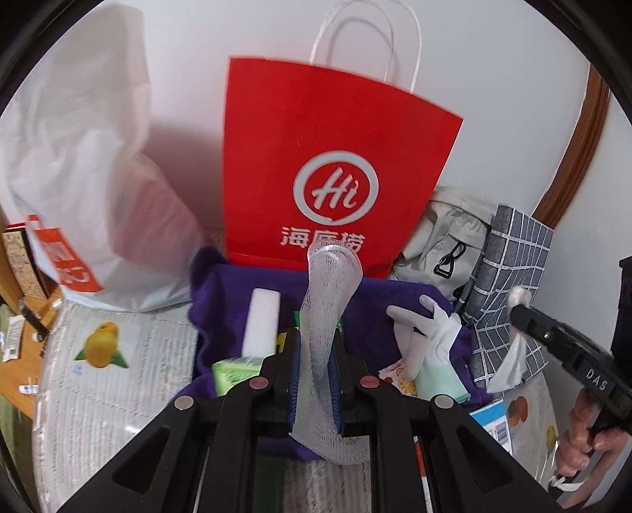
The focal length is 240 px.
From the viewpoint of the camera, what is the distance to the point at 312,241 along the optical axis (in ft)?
0.91

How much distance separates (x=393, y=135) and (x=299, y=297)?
0.22 metres

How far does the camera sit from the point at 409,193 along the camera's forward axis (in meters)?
0.24

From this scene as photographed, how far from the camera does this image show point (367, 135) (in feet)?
0.62

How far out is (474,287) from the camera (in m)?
0.30

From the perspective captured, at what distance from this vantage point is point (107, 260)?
0.495 feet

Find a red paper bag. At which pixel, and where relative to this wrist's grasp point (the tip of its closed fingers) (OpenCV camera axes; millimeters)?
[336, 158], offset (22, -141, 73)

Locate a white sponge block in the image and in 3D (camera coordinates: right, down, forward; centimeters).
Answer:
[261, 320], at (-4.9, 4.4, 23.0)

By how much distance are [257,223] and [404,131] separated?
17.8cm

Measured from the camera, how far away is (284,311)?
0.988 ft

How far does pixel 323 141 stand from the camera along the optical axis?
19.0 centimetres

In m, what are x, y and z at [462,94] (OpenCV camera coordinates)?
(0.233, -0.279, 0.242)

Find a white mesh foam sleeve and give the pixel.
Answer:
(330, 292)

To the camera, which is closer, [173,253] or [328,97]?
[328,97]

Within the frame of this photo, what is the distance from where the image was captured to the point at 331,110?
0.555 ft

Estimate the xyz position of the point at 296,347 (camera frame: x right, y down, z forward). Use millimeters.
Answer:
(-7, 33, 105)

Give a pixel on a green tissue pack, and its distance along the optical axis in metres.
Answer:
(233, 373), 0.192 metres

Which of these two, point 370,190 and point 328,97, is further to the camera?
point 370,190

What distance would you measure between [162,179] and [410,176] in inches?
10.14

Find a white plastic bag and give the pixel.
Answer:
(91, 190)

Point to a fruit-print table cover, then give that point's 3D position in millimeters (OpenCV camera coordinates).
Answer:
(119, 355), at (-229, 97, 208)

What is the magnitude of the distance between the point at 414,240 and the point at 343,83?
0.25 m

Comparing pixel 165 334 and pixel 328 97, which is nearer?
pixel 328 97
